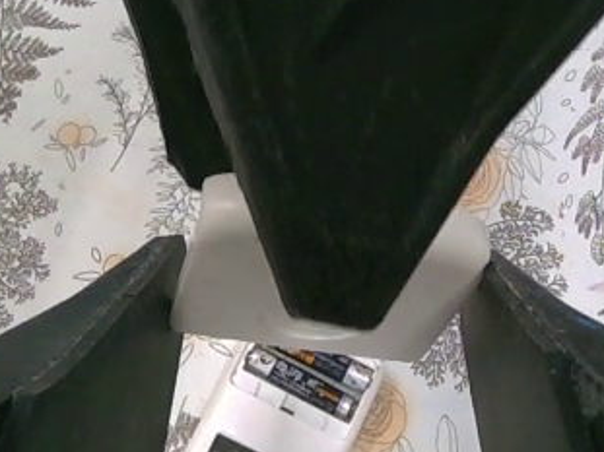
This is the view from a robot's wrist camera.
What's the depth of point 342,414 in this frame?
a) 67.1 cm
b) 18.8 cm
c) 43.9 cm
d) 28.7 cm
d
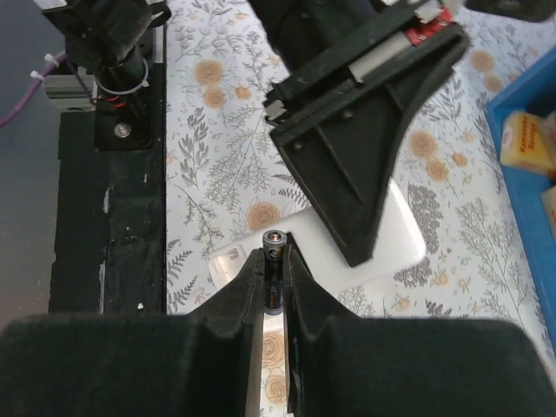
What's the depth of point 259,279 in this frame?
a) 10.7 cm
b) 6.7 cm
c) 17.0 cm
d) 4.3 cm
a
